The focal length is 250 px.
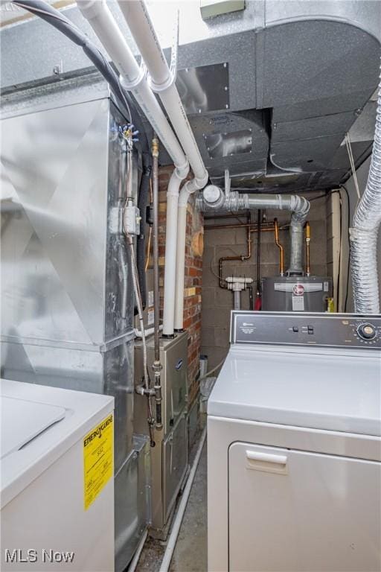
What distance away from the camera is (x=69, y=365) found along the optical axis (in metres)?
1.12

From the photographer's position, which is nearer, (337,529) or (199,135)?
(337,529)

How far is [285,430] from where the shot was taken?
0.74 meters

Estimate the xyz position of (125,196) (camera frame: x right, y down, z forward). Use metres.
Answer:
(-0.31, -0.43, 1.21)

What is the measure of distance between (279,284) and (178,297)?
842 millimetres

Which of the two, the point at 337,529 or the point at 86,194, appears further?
the point at 86,194

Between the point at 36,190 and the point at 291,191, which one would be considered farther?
the point at 291,191

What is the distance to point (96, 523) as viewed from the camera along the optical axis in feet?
2.56

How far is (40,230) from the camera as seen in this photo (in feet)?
3.78

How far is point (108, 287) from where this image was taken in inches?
43.2

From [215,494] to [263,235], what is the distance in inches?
90.6

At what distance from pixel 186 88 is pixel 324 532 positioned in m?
1.75

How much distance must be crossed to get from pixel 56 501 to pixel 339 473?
2.46ft

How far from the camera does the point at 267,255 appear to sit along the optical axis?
8.66 feet

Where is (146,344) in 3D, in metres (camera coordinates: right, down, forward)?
(-0.24, 0.31, 1.36)

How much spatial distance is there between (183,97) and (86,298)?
3.55ft

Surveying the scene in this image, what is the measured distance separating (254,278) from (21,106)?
7.28 ft

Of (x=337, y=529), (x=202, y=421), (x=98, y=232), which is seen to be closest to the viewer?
(x=337, y=529)

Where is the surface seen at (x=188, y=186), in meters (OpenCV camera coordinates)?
(-0.01, -0.67, 1.71)

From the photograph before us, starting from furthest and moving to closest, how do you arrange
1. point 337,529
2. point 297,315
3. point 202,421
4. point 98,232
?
point 202,421 → point 297,315 → point 98,232 → point 337,529

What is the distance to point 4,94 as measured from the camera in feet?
3.98

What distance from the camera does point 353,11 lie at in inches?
34.2

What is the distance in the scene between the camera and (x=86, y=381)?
108cm
